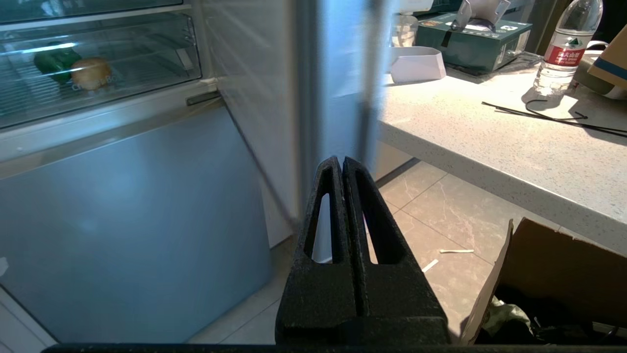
the open carton at (553, 279) depth (from camera) - 41.4 inches
deeper object, the spot at (452, 19) vs the spot at (163, 20) - the spot at (452, 19)
the spot at (239, 271) camera depth - 43.8 inches
extra depth of the spot at (238, 260) over the spot at (403, 51) - 12.1 inches
the spot at (39, 185) range from camera - 23.6 inches
the spot at (475, 249) depth estimate - 56.0 inches
true distance the spot at (475, 249) to the spot at (238, 260) - 40.9 inches
